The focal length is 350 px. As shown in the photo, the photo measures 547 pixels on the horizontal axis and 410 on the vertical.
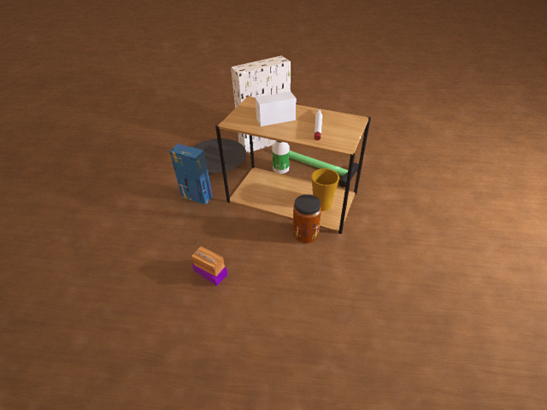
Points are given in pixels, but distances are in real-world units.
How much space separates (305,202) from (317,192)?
0.106 m

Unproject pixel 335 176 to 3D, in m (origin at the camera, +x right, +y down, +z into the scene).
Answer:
(0.178, -0.082, 1.014)

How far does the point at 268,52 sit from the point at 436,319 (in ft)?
5.610

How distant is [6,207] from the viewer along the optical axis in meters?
1.105

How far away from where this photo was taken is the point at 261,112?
2.903 ft

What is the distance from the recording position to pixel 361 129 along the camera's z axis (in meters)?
0.889

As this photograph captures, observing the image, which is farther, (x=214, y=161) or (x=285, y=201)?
(x=214, y=161)

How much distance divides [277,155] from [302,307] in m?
0.520

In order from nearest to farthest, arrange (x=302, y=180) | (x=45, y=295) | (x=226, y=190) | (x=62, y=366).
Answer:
1. (x=62, y=366)
2. (x=45, y=295)
3. (x=226, y=190)
4. (x=302, y=180)

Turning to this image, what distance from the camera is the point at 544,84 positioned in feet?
5.396

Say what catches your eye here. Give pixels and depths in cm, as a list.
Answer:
- plate (230, 152): 128.9 cm
- block (275, 108): 89.0 cm
- marker (318, 125): 87.5 cm
- cup (324, 190): 98.3 cm

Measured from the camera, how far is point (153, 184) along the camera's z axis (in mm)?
1169

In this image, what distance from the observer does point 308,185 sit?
1.138 m

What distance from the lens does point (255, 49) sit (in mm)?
2049

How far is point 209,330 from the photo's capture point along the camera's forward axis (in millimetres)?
789

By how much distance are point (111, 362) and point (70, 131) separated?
3.434ft

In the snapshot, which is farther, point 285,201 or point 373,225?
point 285,201

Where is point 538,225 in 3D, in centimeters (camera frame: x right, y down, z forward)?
(75.1, 5.7, 100.0)
